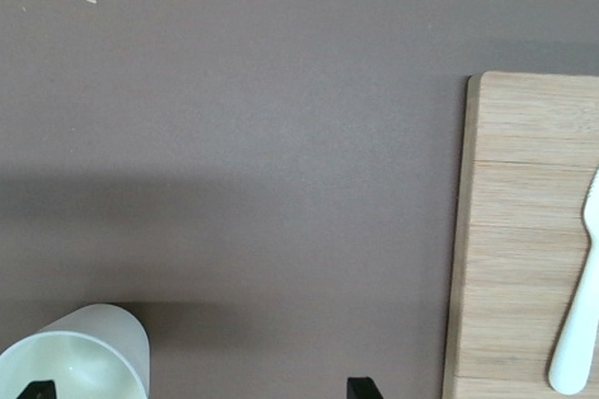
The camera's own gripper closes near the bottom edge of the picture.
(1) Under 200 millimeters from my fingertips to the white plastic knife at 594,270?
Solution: Nope.
